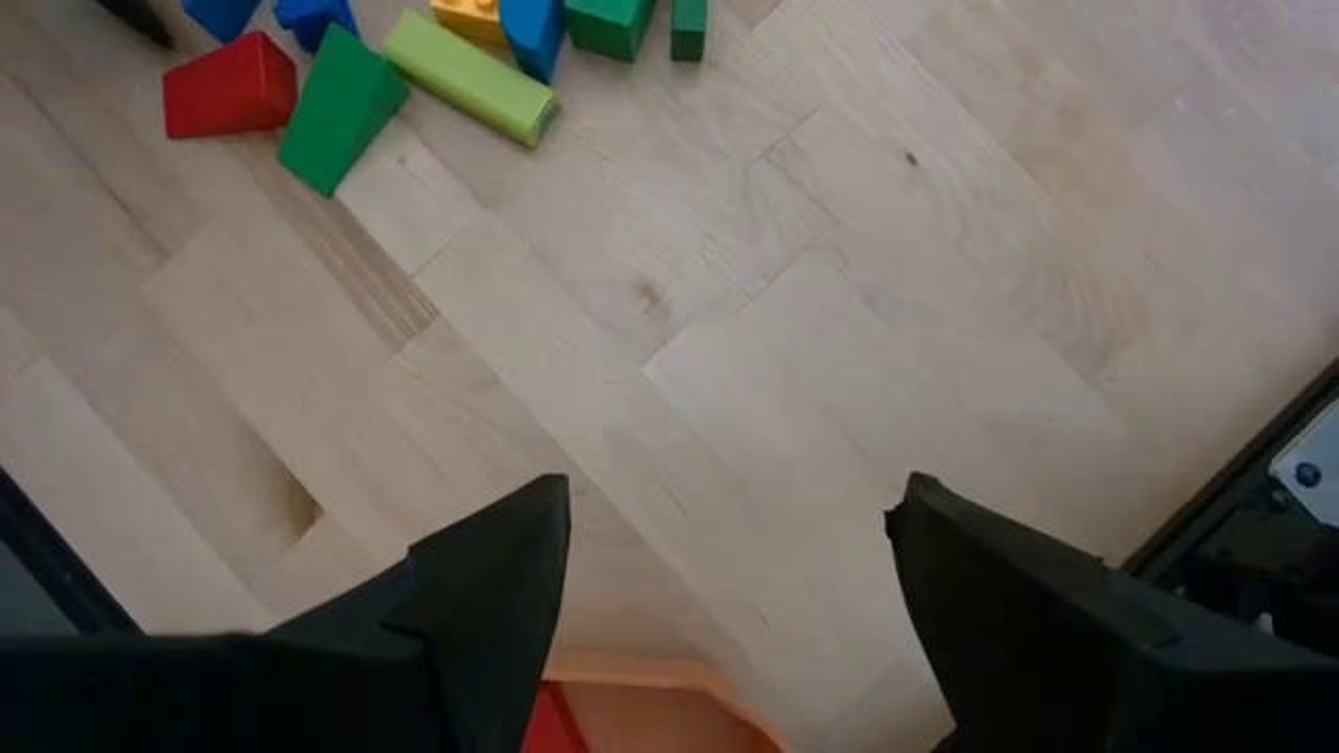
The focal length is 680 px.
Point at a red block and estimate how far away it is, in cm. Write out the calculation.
Location: (231, 93)
Endpoints: (163, 90), (296, 76)
Size in the image = √((296 − 163)² + (90 − 76)²) = 134 px
Real size ≈ 5.9 cm
Distance from the camera = focal length × real size ÷ size in the image = 680 × 5.9 ÷ 134 = 29.9 cm
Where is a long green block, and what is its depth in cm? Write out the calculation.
Location: (444, 63)
Endpoints: (454, 105), (484, 52)
Size in the image = √((484 − 454)² + (105 − 52)²) = 61 px
Real size ≈ 2.6 cm
Distance from the camera = focal length × real size ÷ size in the image = 680 × 2.6 ÷ 61 = 29.0 cm
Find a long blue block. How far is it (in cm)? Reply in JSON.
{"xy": [540, 42], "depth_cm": 27.8}
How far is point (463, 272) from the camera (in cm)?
29.7
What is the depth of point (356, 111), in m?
0.286
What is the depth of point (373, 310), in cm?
29.6
